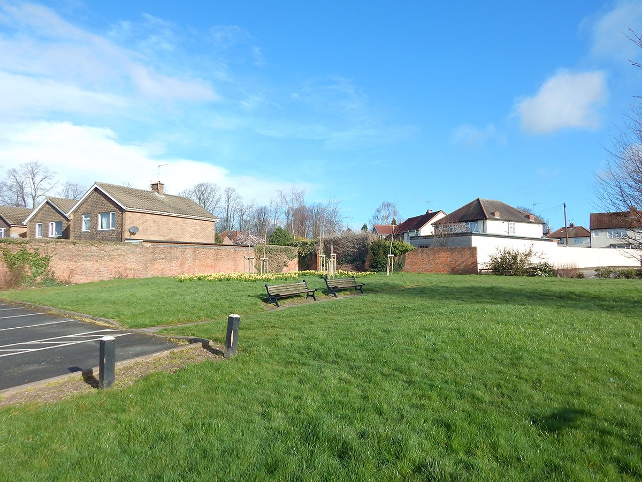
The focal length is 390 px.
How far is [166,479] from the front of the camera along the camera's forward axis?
3053mm

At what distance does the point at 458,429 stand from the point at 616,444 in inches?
53.1

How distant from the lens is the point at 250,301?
13305 millimetres

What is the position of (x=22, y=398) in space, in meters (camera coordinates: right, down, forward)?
(-3.73, 1.96, 4.84)

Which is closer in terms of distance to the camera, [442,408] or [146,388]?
[442,408]

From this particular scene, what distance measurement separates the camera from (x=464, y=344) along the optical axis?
6.49m

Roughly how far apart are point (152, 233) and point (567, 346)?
105 ft

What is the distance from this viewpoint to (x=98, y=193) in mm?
32594

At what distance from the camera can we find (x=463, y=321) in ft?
26.9

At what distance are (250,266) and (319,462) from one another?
84.9 feet

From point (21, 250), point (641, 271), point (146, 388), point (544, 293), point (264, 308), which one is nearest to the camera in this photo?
point (146, 388)

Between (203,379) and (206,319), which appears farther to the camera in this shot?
(206,319)

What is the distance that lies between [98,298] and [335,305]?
878cm

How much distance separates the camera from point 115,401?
186 inches

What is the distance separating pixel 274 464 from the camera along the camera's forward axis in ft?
10.8

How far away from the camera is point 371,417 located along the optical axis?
4125 mm

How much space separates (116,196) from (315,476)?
32949mm

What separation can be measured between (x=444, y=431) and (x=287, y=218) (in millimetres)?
53923

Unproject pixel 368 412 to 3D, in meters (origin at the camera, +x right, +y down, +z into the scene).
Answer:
(0.52, 1.88, 4.27)

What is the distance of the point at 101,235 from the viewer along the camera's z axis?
32344mm

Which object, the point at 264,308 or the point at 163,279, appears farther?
the point at 163,279

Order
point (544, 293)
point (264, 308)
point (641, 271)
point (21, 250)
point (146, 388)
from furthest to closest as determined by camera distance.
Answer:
point (641, 271) → point (21, 250) → point (544, 293) → point (264, 308) → point (146, 388)

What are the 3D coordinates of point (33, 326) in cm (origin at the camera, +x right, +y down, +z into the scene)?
(-747, 222, 1009)
